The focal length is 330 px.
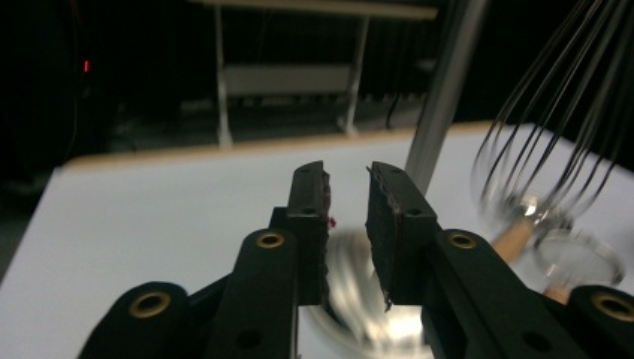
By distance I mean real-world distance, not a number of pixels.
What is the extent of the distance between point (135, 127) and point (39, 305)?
178.9 cm

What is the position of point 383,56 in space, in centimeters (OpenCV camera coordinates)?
(44.8, -83.4, 218.3)

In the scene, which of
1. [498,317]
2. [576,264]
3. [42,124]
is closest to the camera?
[498,317]

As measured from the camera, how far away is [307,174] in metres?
0.098

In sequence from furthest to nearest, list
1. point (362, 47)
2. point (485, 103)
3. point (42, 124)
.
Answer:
point (362, 47)
point (485, 103)
point (42, 124)

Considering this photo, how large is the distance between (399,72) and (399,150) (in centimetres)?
196.1

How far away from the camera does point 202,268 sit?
0.283m

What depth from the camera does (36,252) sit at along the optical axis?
0.280m

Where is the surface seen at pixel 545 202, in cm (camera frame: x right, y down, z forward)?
(28.6, 2.9, 40.4)

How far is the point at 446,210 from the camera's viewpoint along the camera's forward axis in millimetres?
390

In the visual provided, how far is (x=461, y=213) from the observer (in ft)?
1.272

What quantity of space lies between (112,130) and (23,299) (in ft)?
5.746

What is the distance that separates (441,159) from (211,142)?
4.826ft

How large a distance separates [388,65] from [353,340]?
223.5 cm

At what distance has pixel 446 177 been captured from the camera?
1.495 feet

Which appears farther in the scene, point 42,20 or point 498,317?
point 42,20

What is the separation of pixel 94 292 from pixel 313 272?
0.255 metres

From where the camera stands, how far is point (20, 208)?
108.9cm

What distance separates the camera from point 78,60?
1.148 m

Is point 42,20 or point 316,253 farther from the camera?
point 42,20

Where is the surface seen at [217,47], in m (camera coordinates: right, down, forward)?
(-0.465, -0.621, 1.511)

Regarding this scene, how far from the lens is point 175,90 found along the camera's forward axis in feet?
5.036

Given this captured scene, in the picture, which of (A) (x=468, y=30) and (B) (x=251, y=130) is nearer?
(A) (x=468, y=30)
